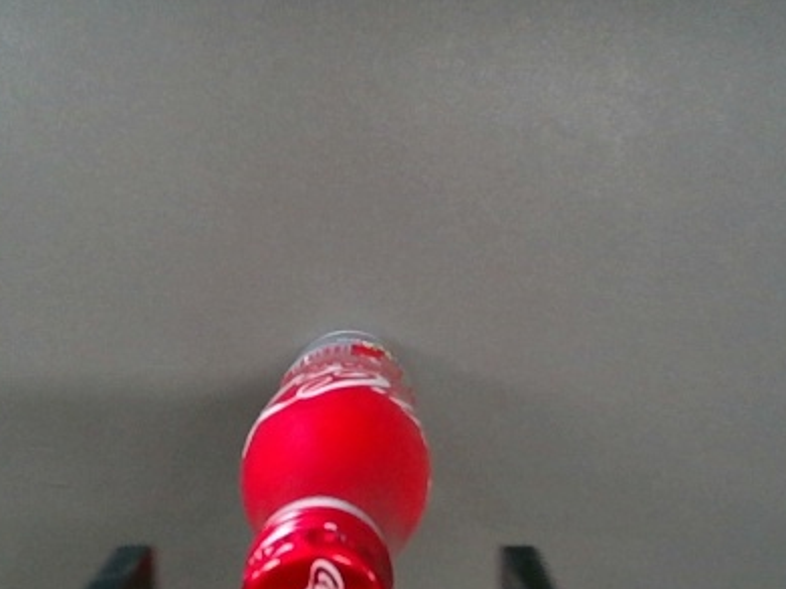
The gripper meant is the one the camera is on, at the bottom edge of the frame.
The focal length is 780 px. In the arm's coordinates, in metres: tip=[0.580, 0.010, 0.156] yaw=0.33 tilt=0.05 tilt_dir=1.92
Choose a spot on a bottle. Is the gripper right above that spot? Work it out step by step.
Bottle: at (337, 452)
Where the gripper would land: (317, 574)
Error right in the picture: about 0.002 m
Error up in the picture: about 0.016 m
Picture right, in the arm's axes = (cos(yaw), sin(yaw)) = (cos(0.33), sin(0.33)) = (0.946, 0.324)
Picture up, in the arm's axes = (-sin(yaw), cos(yaw)) = (-0.324, 0.946)
Move = error right * picture right + error up * picture up = 0.002 * (0.946, 0.324) + 0.016 * (-0.324, 0.946) = (-0.003, 0.016) m
Goal = tip + move = (0.580, 0.010) + (-0.003, 0.016) = (0.577, 0.026) m
Distance to move = sqrt((-0.003)^2 + 0.016^2) = 0.016 m
Lined up (within 0.02 m)? 0.016 < 0.02, so yes
